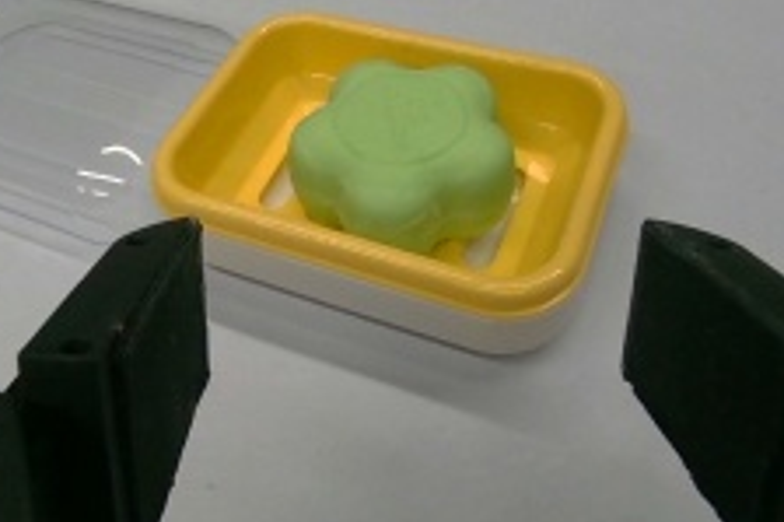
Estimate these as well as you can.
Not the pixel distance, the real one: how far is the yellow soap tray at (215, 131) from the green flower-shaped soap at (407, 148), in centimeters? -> 7.3 centimeters
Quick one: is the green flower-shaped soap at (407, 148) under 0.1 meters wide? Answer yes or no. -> Yes
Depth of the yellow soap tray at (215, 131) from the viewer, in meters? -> 0.247 meters
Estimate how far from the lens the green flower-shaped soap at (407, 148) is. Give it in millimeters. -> 206 millimeters
